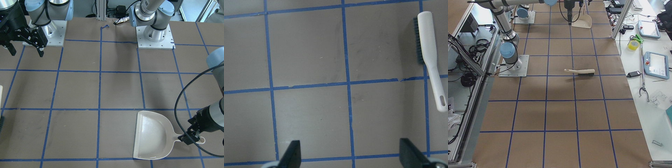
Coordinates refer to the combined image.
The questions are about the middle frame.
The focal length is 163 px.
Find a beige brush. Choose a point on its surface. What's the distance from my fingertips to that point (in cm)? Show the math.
Where the fingertips would meet: pixel (348, 143), depth ≈ 16.0 cm
Beige brush: pixel (429, 52), depth ≈ 44.4 cm
Ahead = object depth - fingertip depth = 44.4 - 16.0 = 28.4 cm
Right of the fingertips ≈ 24.2 cm
Down from the fingertips ≈ -14.4 cm
Distance = √(ahead² + right² + down²) = √(28.4² + 24.2² + (-14.4)²) = 40.0 cm
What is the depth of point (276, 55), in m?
0.51
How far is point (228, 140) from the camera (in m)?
0.53
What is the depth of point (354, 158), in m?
0.52
